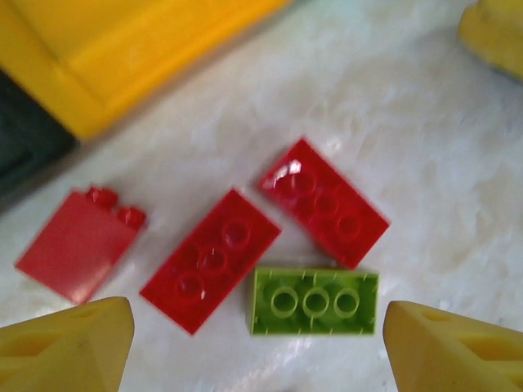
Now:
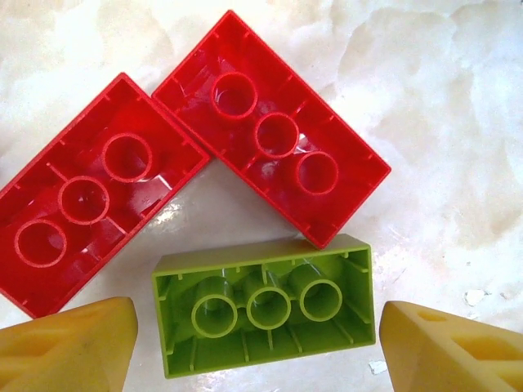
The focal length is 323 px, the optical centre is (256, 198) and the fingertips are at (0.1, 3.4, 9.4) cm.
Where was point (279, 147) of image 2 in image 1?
[328, 211]
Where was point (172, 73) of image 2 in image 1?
[266, 171]
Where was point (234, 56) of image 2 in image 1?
[303, 161]
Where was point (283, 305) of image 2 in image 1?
[323, 302]
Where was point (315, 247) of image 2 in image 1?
[346, 269]
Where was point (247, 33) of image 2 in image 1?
[311, 150]
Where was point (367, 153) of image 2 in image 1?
[376, 215]
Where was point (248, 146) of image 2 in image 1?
[309, 209]
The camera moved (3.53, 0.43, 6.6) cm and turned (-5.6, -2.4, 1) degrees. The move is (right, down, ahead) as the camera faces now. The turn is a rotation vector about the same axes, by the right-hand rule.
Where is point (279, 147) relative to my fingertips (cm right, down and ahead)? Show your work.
In image 1: (328, 211)
Lens distortion: small
Without the rotation = (328, 211) rotated by (5.6, 2.4, -1) degrees = (342, 178)
Disparity in x = 342 − 279 = 63 px
Pixels from centre = 342 − 256 = 86 px
Depth = (focal length × move right − pixels from centre × move ahead) ÷ disparity = (323 × 3.53 − 86 × 6.6) ÷ 63 = (1140.19 − 567.6) ÷ 63 = 572.59 ÷ 63 = 9.1 cm
Right of the camera = (x − centre x) × depth ÷ focal length = (279 − 256) × 9.1 ÷ 323 = 0.6 cm
Down from the camera = (y − centre y) × depth ÷ focal length = (147 − 198) × 9.1 ÷ 323 = -1.4 cm
From the fingertips = (right, down, depth) − fingertips = (0.6, -1.4, 9.1) − (0.1, 3.4, 9.4) = (0.5, -4.8, -0.3) cm
Between the fingers? no
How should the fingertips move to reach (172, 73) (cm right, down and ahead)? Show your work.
In image 1: (266, 171)
Lens distortion: small
Without the rotation = (266, 171) rotated by (5.6, 2.4, -1) degrees = (279, 138)
Disparity in x = 279 − 172 = 107 px
Pixels from centre = 279 − 256 = 23 px
Depth = (focal length × move right − pixels from centre × move ahead) ÷ disparity = (323 × 3.53 − 23 × 6.6) ÷ 107 = (1140.19 − 151.8) ÷ 107 = 988.39 ÷ 107 = 9.2 cm
Right of the camera = (x − centre x) × depth ÷ focal length = (172 − 256) × 9.2 ÷ 323 = -2.4 cm
Down from the camera = (y − centre y) × depth ÷ focal length = (73 − 198) × 9.2 ÷ 323 = -3.6 cm
From the fingertips = (right, down, depth) − fingertips = (-2.4, -3.6, 9.2) − (0.1, 3.4, 9.4) = (-2.5, -7.0, -0.2) cm
Between the fingers? no
